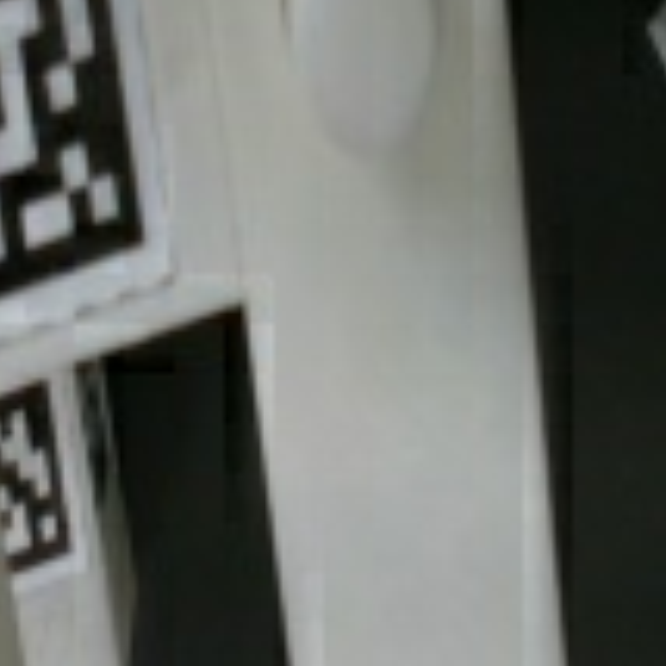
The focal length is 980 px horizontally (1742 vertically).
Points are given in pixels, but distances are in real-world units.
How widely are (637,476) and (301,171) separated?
142 mm

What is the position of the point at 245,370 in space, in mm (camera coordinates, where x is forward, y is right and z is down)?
(213, -19, 5)

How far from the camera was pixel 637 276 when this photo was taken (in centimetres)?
21.6

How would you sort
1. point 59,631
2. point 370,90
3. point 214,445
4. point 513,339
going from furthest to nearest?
point 214,445, point 59,631, point 513,339, point 370,90

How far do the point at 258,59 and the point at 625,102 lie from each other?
0.13 metres

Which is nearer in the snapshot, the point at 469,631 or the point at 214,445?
the point at 469,631

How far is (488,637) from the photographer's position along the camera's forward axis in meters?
0.11

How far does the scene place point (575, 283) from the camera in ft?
0.71

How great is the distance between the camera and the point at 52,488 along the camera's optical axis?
18.5cm

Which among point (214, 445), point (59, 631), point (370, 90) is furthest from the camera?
point (214, 445)

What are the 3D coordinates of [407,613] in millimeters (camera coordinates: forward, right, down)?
(112, 8, 18)

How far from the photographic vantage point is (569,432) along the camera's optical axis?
0.22 m

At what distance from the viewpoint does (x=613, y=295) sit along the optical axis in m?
0.22

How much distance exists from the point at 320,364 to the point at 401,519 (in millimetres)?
14

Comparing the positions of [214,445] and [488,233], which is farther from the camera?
[214,445]

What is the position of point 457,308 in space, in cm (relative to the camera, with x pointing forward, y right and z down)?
(10.7, 1.3, -0.2)

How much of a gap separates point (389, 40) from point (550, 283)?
0.14 meters

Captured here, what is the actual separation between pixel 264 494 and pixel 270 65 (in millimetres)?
122

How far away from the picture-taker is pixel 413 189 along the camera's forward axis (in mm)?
105

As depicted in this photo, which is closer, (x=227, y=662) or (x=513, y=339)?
(x=513, y=339)

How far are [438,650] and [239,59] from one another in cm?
4.4

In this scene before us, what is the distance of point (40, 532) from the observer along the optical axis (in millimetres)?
187

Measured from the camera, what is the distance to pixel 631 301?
21.7 cm
